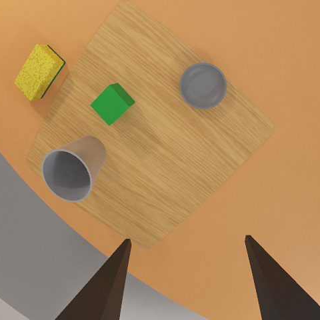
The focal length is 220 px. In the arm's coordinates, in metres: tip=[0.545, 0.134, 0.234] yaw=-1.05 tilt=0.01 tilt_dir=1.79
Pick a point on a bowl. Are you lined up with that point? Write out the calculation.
Bowl: at (203, 86)
Going straight down, the gripper lands at: (186, 129)
Gap right in the picture ≈ 0.029 m
Gap up in the picture ≈ 0.073 m
Picture right, in the arm's axes = (cos(yaw), sin(yaw)) = (cos(-1.05), sin(-1.05)) = (0.498, -0.867)
Picture up, in the arm's axes = (-sin(yaw), cos(yaw)) = (0.867, 0.498)
Move = gap right * picture right + gap up * picture up = 0.029 * (0.498, -0.867) + 0.073 * (0.867, 0.498) = (0.078, 0.011) m
Target = tip + move = (0.545, 0.134) + (0.078, 0.011) = (0.623, 0.145) m
Length of the move = sqrt(0.078^2 + 0.011^2) = 0.079 m
Lined up (within 0.02 m)? 0.079 >= 0.02, so no
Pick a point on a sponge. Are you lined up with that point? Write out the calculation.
Sponge: at (39, 72)
Going straight down, the gripper lands at: (186, 129)
Gap right in the picture ≈ -0.240 m
Gap up in the picture ≈ 0.126 m
Picture right, in the arm's axes = (cos(yaw), sin(yaw)) = (cos(-1.05), sin(-1.05)) = (0.498, -0.867)
Picture up, in the arm's axes = (-sin(yaw), cos(yaw)) = (0.867, 0.498)
Move = gap right * picture right + gap up * picture up = -0.240 * (0.498, -0.867) + 0.126 * (0.867, 0.498) = (-0.010, 0.271) m
Target = tip + move = (0.545, 0.134) + (-0.010, 0.271) = (0.535, 0.405) m
Length of the move = sqrt((-0.010)^2 + 0.271^2) = 0.271 m
Lined up (within 0.02 m)? 0.271 >= 0.02, so no
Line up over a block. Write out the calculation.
Block: at (112, 103)
Going straight down, the gripper lands at: (186, 129)
Gap right in the picture ≈ -0.107 m
Gap up in the picture ≈ 0.058 m
Picture right, in the arm's axes = (cos(yaw), sin(yaw)) = (cos(-1.05), sin(-1.05)) = (0.498, -0.867)
Picture up, in the arm's axes = (-sin(yaw), cos(yaw)) = (0.867, 0.498)
Move = gap right * picture right + gap up * picture up = -0.107 * (0.498, -0.867) + 0.058 * (0.867, 0.498) = (-0.003, 0.122) m
Target = tip + move = (0.545, 0.134) + (-0.003, 0.122) = (0.542, 0.256) m
Length of the move = sqrt((-0.003)^2 + 0.122^2) = 0.122 m
Lined up before moving (within 0.02 m)? 0.122 >= 0.02, so no
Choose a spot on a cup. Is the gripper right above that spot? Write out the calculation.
Cup: at (71, 171)
Going straight down, the gripper lands at: (186, 129)
Gap right in the picture ≈ -0.205 m
Gap up in the picture ≈ -0.053 m
Picture right, in the arm's axes = (cos(yaw), sin(yaw)) = (cos(-1.05), sin(-1.05)) = (0.498, -0.867)
Picture up, in the arm's axes = (-sin(yaw), cos(yaw)) = (0.867, 0.498)
Move = gap right * picture right + gap up * picture up = -0.205 * (0.498, -0.867) + (-0.053) * (0.867, 0.498) = (-0.148, 0.151) m
Target = tip + move = (0.545, 0.134) + (-0.148, 0.151) = (0.397, 0.285) m
Length of the move = sqrt((-0.148)^2 + 0.151^2) = 0.211 m
Lined up (within 0.02 m)? 0.211 >= 0.02, so no
